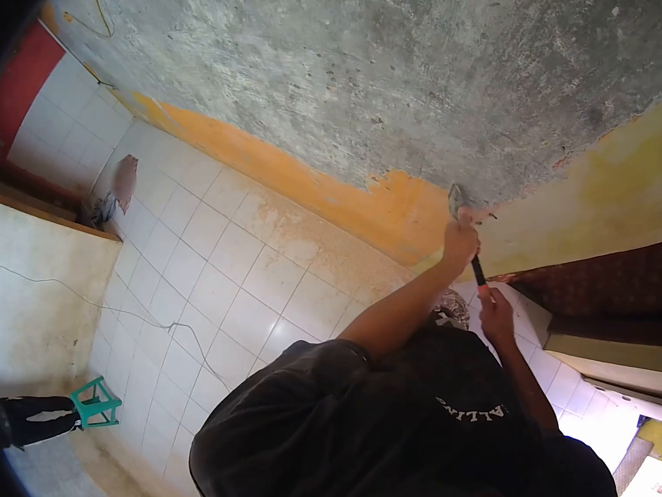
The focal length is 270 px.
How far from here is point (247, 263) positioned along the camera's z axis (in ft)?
5.09

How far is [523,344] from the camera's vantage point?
1.31m

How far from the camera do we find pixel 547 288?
3.889ft

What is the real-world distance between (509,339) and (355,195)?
25.25 inches

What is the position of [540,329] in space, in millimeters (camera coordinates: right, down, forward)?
(1327, 522, 1286)

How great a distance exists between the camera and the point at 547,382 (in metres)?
1.21

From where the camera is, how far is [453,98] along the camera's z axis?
0.940ft

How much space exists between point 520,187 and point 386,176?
13.22 inches

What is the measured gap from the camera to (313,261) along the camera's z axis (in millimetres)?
1500

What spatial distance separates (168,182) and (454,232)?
78.43 inches

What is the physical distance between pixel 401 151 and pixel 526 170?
24.6 cm

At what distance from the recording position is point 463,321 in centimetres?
132.2

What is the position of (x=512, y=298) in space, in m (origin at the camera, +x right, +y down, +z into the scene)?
(1.078, 0.297, 1.325)

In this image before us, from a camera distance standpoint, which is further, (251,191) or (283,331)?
(251,191)

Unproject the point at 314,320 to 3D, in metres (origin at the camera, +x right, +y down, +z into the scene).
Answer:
(-0.094, 0.388, 1.423)

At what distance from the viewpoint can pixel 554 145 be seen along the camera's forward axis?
0.23 meters

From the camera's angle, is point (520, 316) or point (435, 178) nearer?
point (435, 178)

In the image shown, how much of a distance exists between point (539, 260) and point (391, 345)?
44.7 centimetres

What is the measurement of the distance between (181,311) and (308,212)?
105.0 cm

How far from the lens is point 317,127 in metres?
0.59
